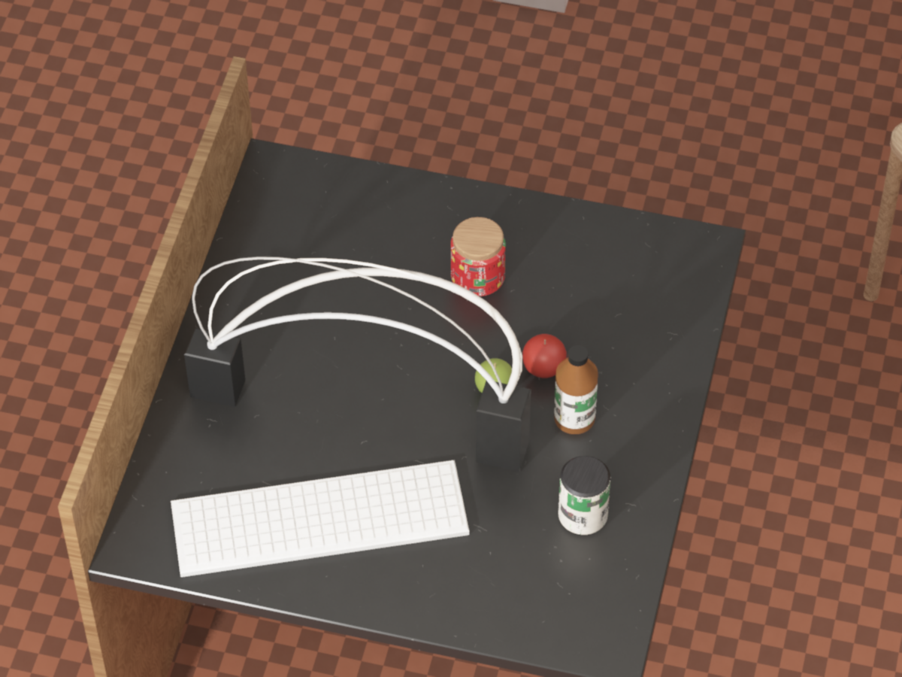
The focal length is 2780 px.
**Question:** Of the bottle at pixel (576,392) and pixel (22,215), which one is farther from the camera? Tell me briefly.
**Answer:** Pixel (22,215) lies farther out.

**Question:** Could you figure out which of the jar at pixel (478,256) and pixel (876,423) is farther away? Tell me briefly.
**Answer:** It would be pixel (876,423).

**Question:** Could you check if the keyboard at pixel (319,518) is closer to the camera than 770 cm? (yes/no)
**Answer:** Yes.

**Question:** how far apart the can at pixel (584,495) and the bottle at pixel (576,392)
Tell me briefly.
**Answer:** About 18 cm apart.

**Question:** How far is the jar at pixel (478,256) to the keyboard at pixel (319,518)? Tell me briefly.
**Answer:** Somewhere around 50 cm.

